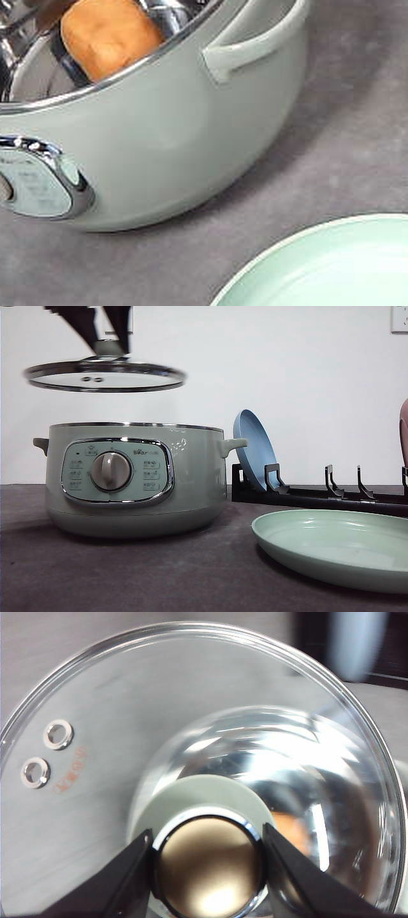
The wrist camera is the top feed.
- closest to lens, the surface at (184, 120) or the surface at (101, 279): The surface at (184, 120)
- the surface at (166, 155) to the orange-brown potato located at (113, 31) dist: 10.2 cm
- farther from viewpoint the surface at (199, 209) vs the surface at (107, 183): The surface at (199, 209)
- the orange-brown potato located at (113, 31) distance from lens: 43.4 cm
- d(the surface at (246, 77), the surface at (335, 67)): 13.2 cm
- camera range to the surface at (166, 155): 37.9 cm
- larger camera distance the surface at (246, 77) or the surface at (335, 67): The surface at (335, 67)
